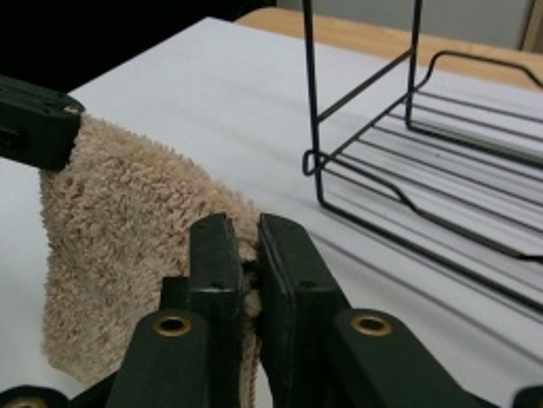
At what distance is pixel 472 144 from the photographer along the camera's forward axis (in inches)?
13.58

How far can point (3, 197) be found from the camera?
0.36 metres

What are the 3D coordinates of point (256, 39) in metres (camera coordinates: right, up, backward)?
(-0.019, 0.188, -0.533)

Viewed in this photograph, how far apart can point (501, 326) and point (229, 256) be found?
0.20 m

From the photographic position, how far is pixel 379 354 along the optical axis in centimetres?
6.5

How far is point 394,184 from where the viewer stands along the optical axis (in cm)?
32.2

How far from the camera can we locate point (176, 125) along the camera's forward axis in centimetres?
41.6

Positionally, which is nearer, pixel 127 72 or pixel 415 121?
pixel 415 121

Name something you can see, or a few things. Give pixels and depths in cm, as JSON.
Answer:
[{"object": "towel", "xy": [125, 231], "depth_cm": 15.5}]

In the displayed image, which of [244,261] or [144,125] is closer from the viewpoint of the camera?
[244,261]

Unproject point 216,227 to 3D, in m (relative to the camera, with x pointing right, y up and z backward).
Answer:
(-0.013, -0.005, -0.104)

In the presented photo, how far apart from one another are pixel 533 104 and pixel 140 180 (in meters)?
0.33

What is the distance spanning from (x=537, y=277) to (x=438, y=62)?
0.28 m

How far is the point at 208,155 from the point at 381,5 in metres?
1.41

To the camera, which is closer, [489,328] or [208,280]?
[208,280]

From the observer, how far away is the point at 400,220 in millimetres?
301

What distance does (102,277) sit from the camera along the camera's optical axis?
6.52 inches

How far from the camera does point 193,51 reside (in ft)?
1.75
